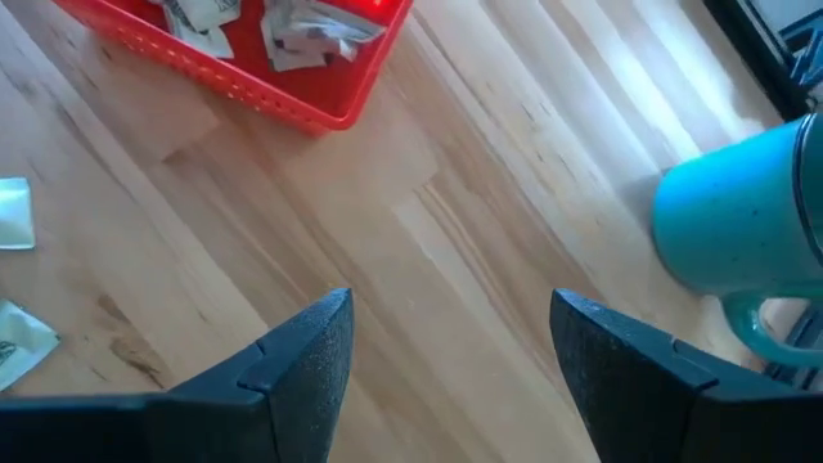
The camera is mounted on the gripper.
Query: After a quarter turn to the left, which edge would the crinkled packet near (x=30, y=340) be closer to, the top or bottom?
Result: Bottom
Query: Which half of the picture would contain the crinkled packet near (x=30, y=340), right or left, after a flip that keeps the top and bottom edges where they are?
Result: Right
